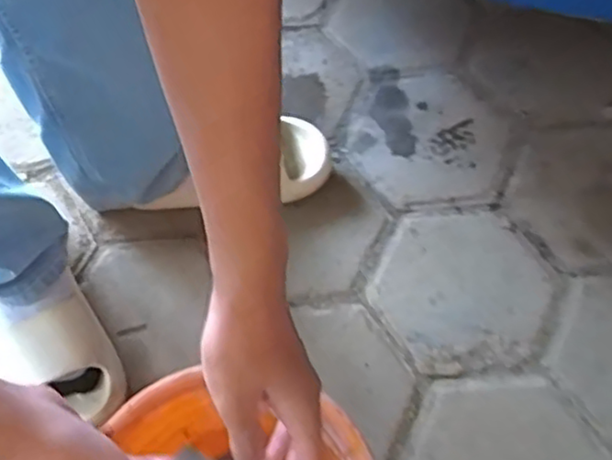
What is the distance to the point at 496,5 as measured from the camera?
903 millimetres

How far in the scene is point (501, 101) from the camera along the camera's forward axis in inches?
33.62

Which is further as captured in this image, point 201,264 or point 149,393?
point 201,264

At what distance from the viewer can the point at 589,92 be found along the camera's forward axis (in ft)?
2.717

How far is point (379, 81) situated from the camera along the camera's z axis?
0.883 meters

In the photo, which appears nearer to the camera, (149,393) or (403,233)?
(149,393)

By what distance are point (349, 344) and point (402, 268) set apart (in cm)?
10.7

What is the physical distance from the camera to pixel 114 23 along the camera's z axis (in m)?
0.523

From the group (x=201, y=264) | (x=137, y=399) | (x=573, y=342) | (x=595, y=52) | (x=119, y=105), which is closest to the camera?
(x=137, y=399)

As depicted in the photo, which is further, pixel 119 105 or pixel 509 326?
pixel 509 326

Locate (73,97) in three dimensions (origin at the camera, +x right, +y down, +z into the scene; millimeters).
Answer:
(-209, -118, 604)

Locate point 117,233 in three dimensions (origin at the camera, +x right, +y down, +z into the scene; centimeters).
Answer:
(-22.1, 0.5, 78.1)

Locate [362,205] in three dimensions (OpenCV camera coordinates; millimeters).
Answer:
(67, -28, 783)

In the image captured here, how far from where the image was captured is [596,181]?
2.605ft

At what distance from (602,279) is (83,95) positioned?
562 mm

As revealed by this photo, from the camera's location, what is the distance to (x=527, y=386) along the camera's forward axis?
0.673 metres

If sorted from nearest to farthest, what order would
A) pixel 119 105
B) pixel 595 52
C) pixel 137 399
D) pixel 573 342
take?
1. pixel 137 399
2. pixel 119 105
3. pixel 573 342
4. pixel 595 52

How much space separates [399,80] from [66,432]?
0.647m

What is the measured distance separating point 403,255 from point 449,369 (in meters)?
0.139

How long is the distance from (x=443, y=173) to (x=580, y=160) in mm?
166

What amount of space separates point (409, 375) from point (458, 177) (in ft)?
0.826

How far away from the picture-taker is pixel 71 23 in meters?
0.530

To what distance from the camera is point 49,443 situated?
1.193 feet
